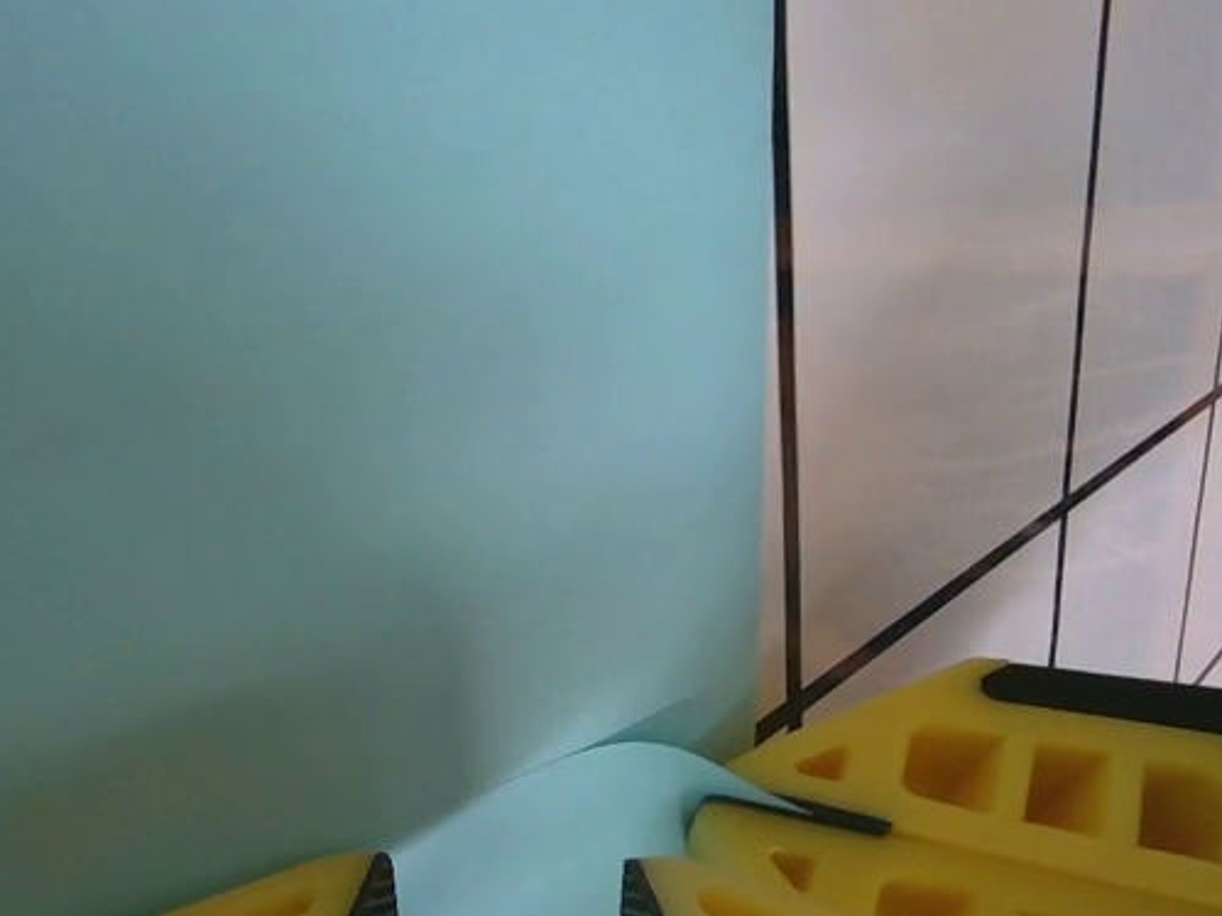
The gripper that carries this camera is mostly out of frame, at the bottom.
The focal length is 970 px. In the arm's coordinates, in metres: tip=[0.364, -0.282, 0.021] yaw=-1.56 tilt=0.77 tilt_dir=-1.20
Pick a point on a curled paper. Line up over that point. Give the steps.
Curled paper: at (537, 909)
Spot straight below the gripper: (435, 853)
Gap right in the image ≈ 0.015 m
Gap up in the image ≈ -0.013 m
Image right, in the arm's axes = (cos(yaw), sin(yaw)) = (cos(-1.56), sin(-1.56)) = (0.011, -1.000)
Image up, in the arm's axes = (-sin(yaw), cos(yaw)) = (1.000, 0.011)
Move = gap right × image right + gap up × image up = 0.015 × (0.011, -1.000) + (-0.013) × (1.000, 0.011) = (-0.013, -0.015) m
New position = tip + move = (0.364, -0.282) + (-0.013, -0.015) = (0.351, -0.297) m
Distance to move = √((-0.013)² + (-0.015)²) = 0.01985 m
Already lined up (within 0.02 m)? 0.01985 < 0.02, so yes
